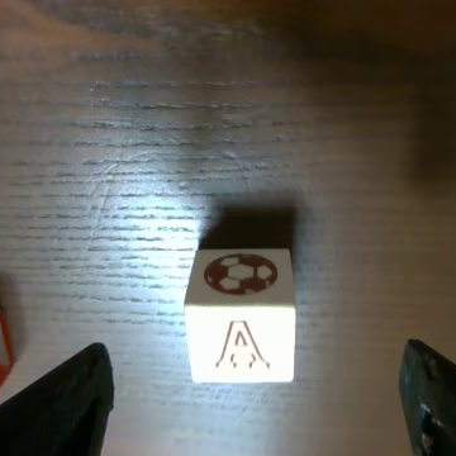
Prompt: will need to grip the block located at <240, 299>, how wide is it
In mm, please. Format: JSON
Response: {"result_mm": 30}

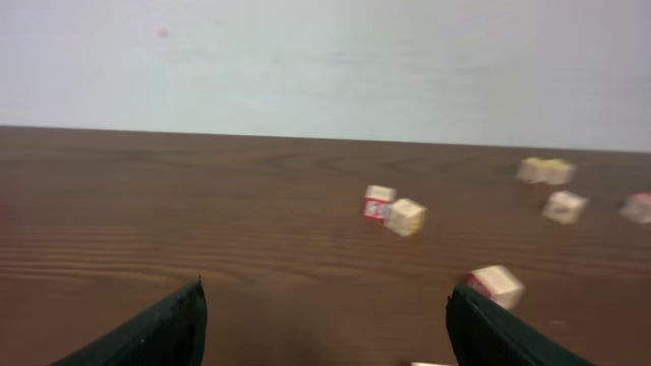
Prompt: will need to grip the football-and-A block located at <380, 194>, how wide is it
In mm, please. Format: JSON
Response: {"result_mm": 31}

